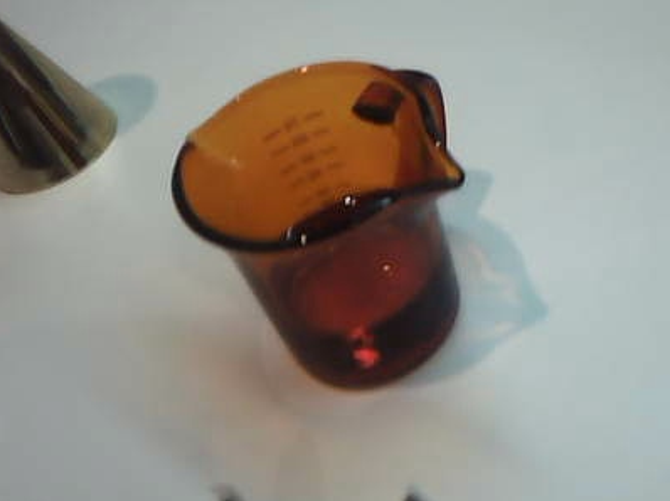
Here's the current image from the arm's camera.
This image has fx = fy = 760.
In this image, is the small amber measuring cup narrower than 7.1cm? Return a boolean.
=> True
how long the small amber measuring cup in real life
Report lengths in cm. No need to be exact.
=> 8
